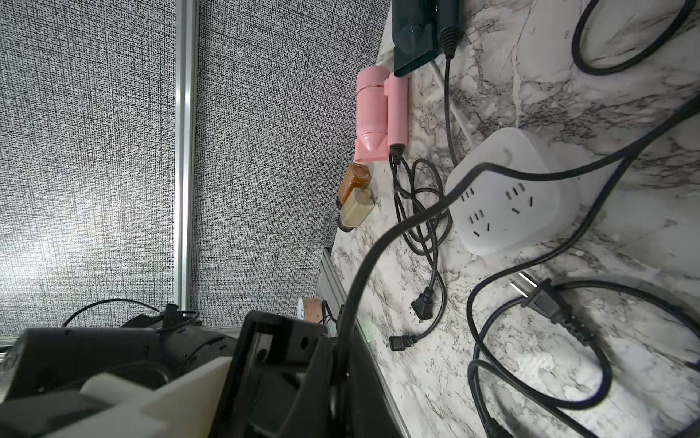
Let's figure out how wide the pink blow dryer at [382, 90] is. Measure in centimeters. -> 9 centimeters
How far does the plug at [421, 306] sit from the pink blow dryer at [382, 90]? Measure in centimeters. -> Around 34 centimeters, point to point.
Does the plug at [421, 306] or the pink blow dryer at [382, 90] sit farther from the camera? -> Probably the pink blow dryer.
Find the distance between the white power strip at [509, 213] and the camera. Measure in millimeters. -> Close to 219 millimeters.
